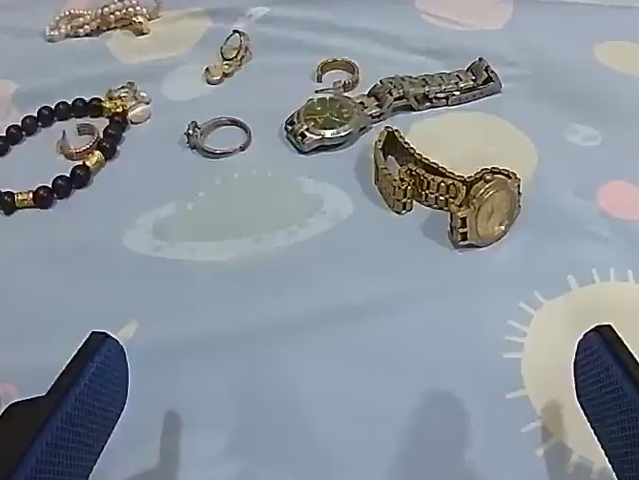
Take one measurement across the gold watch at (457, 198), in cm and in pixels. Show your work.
Physical size ≈ 4.8 cm
Opposite edges: (374, 169), (515, 219)
Apparent size = √((515 − 374)² + (219 − 169)²) = 150 px
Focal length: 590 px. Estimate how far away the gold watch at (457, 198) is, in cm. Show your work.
Depth = focal length × physical size ÷ apparent size = 590 × 4.8 ÷ 150 = 18.9 cm
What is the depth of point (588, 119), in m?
0.219
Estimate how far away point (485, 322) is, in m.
0.161
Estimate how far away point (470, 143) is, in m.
0.211
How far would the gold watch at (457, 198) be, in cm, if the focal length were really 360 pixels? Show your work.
Depth = focal length × physical size ÷ apparent size = 360 × 4.8 ÷ 150 = 11.5 cm
